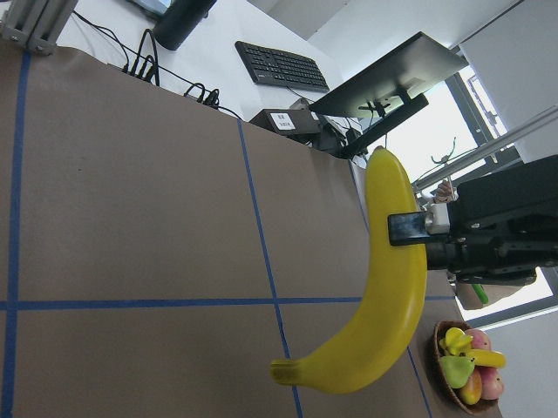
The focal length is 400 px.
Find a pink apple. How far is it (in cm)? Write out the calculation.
Position in the image: (493, 383)
Edge pixels: (488, 367), (493, 399)
Size in pixels = √((493 - 488)² + (399 - 367)²) = 32 px
Physical size ≈ 7.6 cm
Distance = focal length · physical size / size in pixels = 400 · 7.6 / 32 = 95.0 cm
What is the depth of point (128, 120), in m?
0.647
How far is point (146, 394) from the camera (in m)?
0.479
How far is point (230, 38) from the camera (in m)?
1.189
